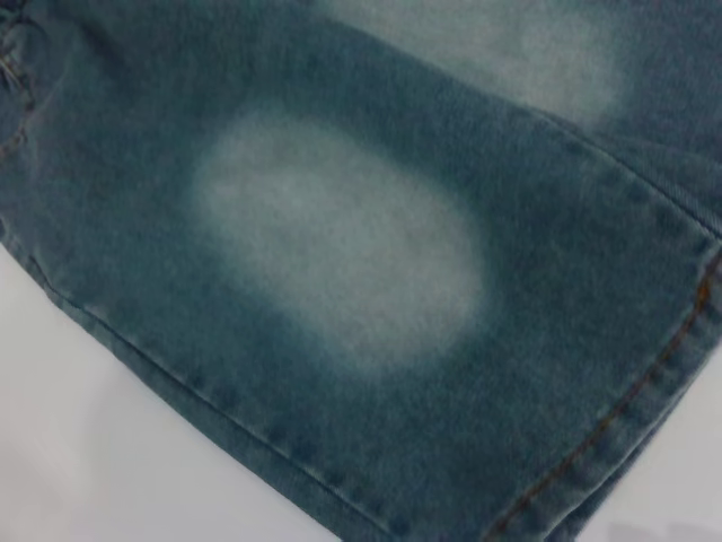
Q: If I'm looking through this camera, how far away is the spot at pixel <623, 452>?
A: 25.8 cm
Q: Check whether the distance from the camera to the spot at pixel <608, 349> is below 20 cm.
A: No
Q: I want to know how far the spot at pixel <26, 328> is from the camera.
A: 38.1 cm
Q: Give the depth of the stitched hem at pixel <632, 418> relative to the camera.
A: 26.1 cm
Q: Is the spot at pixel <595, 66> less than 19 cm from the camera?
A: No
